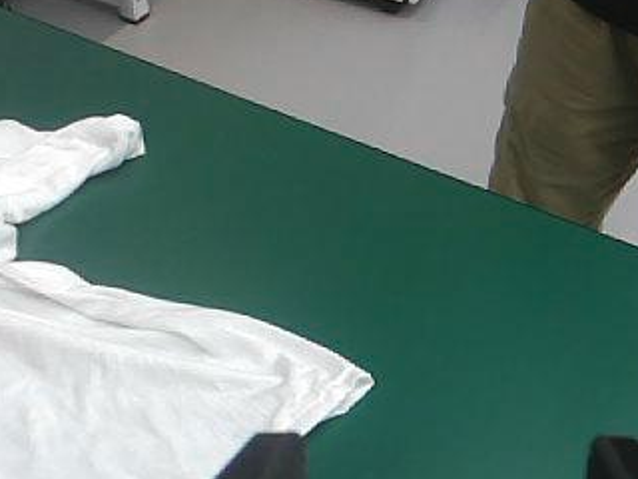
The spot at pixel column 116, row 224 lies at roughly 32 in from the camera.
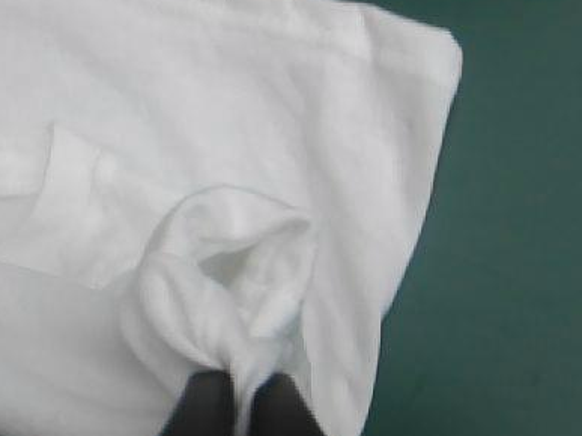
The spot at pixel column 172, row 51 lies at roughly 11 in from the camera.
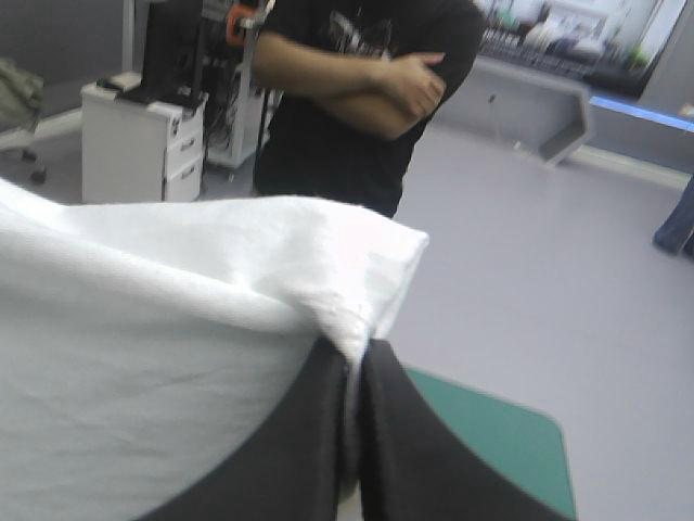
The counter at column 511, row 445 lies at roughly 30 in from the camera.
